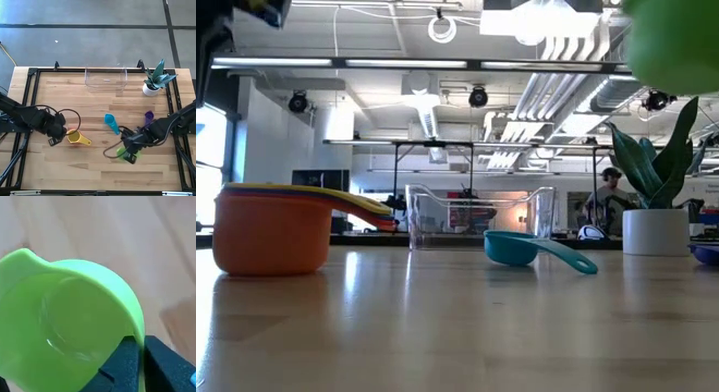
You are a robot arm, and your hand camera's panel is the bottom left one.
[request] Depth of the green measuring cup at (58, 335) from the viewer? Answer in centimeters. Round it. Use a full sentence.
[reply] Seen from the camera, the green measuring cup at (58, 335) lies at a depth of 14 cm.
[request] How far away from the viewer does the spot at (26, 346) sit? Answer in centimeters. Round it. Use a full sentence.
[reply] From the lens, the spot at (26, 346) is about 13 cm away.
[request] From the viewpoint of this shot, is the spot at (85, 210) under 56 cm away?
[reply] Yes
